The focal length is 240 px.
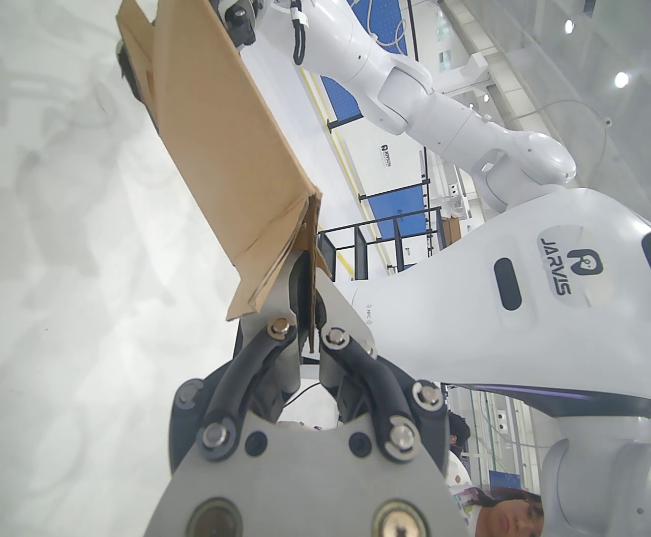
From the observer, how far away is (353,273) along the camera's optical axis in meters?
3.203

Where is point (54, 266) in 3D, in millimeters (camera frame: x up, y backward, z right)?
(5, -203, -229)

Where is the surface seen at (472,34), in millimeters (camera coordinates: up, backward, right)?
(4444, -4134, 3011)

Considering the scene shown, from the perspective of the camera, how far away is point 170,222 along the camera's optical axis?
32.3 cm

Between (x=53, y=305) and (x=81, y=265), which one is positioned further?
(x=81, y=265)

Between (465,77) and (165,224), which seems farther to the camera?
(465,77)

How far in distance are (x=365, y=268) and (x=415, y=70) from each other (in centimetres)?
192.3

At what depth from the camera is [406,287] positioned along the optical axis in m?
0.436

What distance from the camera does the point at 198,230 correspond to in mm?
367

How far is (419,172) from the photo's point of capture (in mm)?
3557

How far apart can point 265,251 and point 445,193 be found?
16.406ft

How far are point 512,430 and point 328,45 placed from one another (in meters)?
5.570

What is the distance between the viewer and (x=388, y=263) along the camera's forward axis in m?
4.752

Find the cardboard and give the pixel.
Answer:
(218, 152)

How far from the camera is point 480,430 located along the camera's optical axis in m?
3.856

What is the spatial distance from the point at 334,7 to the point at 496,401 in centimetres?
547.3

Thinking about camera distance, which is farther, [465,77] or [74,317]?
[465,77]

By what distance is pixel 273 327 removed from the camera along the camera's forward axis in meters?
0.090
